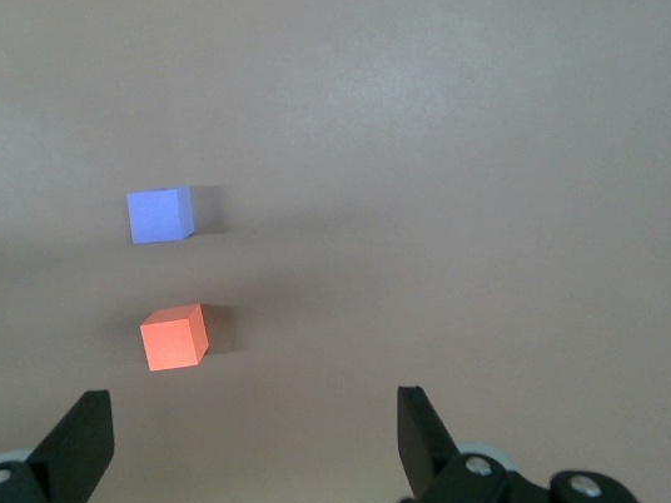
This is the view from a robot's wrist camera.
is the orange block at column 174, row 330 less than 100 millimeters across
True or false? true
With respect to the picture, does the orange block at column 174, row 330 head down or up to reach the blue block at column 160, row 214? up
